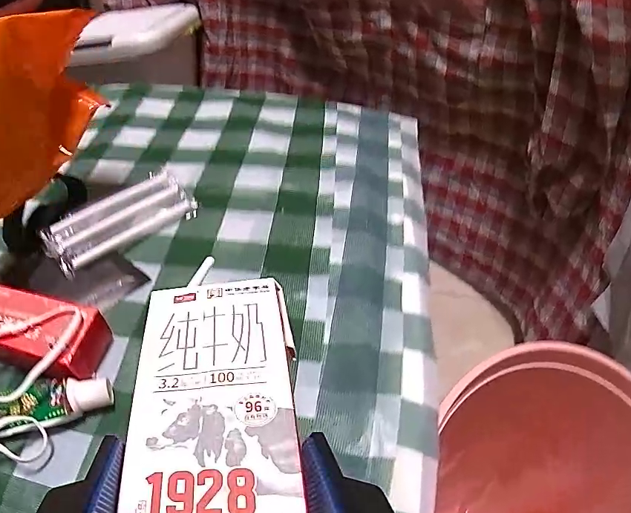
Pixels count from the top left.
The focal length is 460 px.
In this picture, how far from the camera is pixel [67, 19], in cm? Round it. ~22 cm
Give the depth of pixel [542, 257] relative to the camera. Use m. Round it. ~0.59 m
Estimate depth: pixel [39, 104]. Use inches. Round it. ~8 in
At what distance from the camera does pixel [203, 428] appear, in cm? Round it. ~11 cm
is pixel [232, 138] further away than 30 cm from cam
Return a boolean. True
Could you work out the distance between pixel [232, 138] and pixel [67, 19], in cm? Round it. ~18 cm
